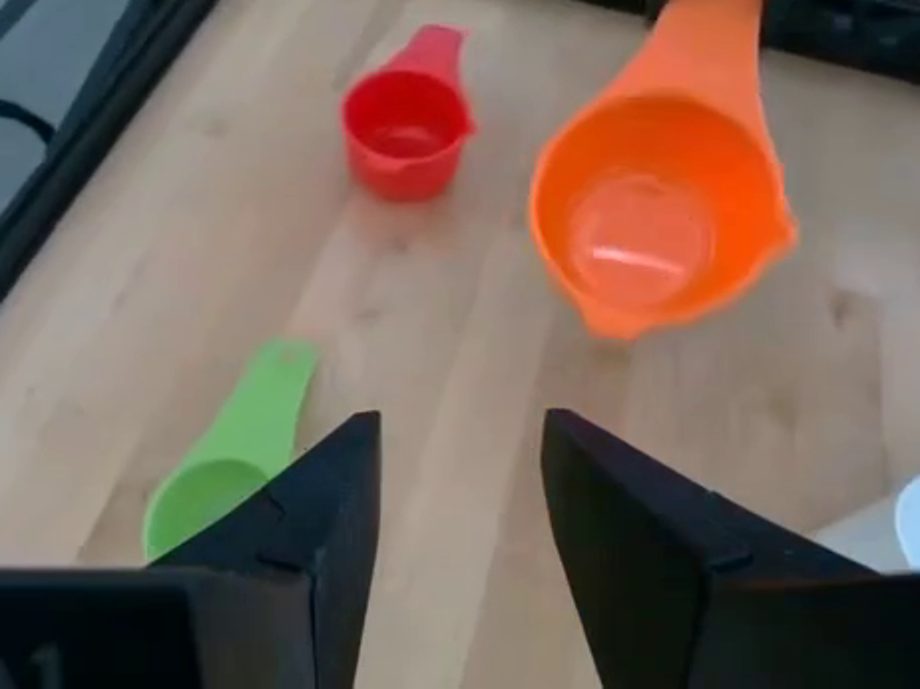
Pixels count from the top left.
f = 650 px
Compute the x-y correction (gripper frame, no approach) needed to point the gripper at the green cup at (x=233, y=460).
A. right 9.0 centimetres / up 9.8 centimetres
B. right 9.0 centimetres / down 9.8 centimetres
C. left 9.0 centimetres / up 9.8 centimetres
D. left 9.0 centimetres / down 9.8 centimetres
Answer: D.
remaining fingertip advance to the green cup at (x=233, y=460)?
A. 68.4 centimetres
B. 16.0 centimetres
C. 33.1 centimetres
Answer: B.
